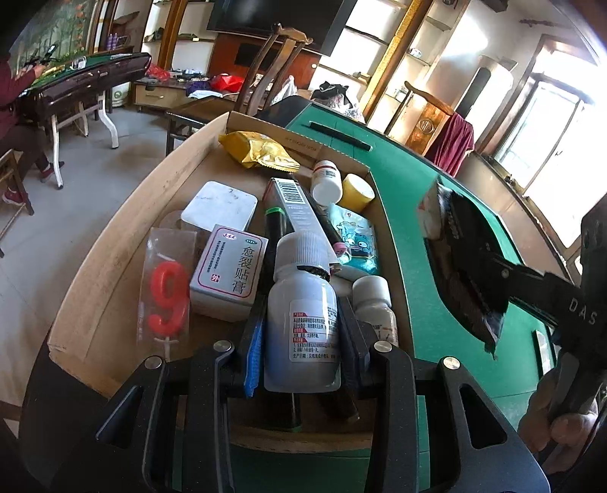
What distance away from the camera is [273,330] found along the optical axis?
95 mm

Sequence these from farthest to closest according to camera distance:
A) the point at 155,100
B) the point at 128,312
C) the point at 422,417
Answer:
the point at 155,100, the point at 422,417, the point at 128,312

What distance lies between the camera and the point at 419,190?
443mm

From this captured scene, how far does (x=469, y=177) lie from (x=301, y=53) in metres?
1.903

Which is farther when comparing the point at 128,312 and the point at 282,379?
the point at 128,312

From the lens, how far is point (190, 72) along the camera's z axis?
5.658ft

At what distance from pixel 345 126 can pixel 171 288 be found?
58.5 centimetres

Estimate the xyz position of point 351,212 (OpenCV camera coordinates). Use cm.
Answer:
(5.3, -3.8, 23.7)

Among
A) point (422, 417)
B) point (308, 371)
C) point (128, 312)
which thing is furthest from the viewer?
point (422, 417)

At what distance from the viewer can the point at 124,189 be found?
1.078m

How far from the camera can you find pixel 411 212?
0.352 m

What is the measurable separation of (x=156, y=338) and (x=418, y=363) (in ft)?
0.434

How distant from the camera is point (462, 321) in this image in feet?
0.364

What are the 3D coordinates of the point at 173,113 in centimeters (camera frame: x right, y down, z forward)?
(-61.3, -65.4, 87.3)

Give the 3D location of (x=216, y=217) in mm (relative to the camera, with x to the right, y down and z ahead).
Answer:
(-58, -22, 153)

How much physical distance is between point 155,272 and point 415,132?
1.446 metres

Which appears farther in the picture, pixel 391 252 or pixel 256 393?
pixel 391 252

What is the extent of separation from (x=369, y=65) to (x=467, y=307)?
2329 millimetres

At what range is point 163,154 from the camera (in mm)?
1375

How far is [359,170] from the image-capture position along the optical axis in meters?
0.296

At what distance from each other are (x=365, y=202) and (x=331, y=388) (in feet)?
0.693

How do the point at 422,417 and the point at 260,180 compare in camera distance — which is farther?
the point at 260,180

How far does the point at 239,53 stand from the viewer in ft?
5.365
